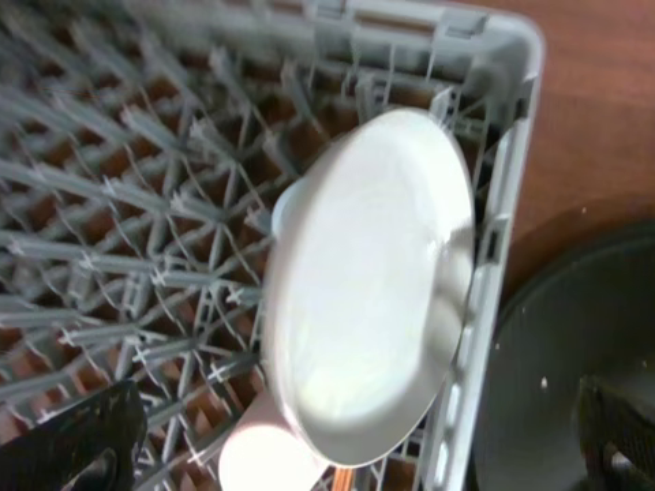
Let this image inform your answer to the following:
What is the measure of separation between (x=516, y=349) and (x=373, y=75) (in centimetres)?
25.9

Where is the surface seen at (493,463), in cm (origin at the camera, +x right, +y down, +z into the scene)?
(13.3, 17.5, 34.4)

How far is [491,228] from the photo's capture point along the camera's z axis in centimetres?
28.0

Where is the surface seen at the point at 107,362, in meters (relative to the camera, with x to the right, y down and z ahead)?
(-0.186, 0.099, 0.389)

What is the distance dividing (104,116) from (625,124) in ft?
1.464

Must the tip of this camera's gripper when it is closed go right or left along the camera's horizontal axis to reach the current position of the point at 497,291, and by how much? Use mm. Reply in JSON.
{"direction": "right", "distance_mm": 98}

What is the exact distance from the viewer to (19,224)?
412 mm

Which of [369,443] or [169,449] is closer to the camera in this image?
[369,443]

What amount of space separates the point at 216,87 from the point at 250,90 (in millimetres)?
33

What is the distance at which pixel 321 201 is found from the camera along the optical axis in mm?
171

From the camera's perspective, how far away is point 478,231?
319mm

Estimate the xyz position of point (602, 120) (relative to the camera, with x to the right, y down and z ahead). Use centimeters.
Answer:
(23.9, -10.8, 36.4)

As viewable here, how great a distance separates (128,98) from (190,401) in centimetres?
27.0

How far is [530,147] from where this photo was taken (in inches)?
14.58

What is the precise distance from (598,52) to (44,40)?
0.477 m

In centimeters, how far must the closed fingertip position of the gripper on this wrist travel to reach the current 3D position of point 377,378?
15.8

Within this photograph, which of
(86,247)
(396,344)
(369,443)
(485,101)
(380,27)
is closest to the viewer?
(369,443)

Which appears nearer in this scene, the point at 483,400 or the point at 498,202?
the point at 498,202

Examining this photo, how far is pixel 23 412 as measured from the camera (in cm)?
39.0

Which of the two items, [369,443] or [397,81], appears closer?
[369,443]

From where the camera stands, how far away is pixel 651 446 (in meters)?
0.067

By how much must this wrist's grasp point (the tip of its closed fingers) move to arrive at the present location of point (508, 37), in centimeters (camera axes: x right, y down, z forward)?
(11.5, -17.4, 19.3)

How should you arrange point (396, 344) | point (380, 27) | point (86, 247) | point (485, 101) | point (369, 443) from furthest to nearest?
point (86, 247)
point (485, 101)
point (380, 27)
point (396, 344)
point (369, 443)

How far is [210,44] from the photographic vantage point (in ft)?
1.284

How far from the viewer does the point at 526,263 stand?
359 mm

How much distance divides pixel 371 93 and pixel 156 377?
28.5 cm

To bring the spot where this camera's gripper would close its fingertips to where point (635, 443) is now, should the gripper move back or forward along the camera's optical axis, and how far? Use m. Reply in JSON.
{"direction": "back", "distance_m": 0.024}
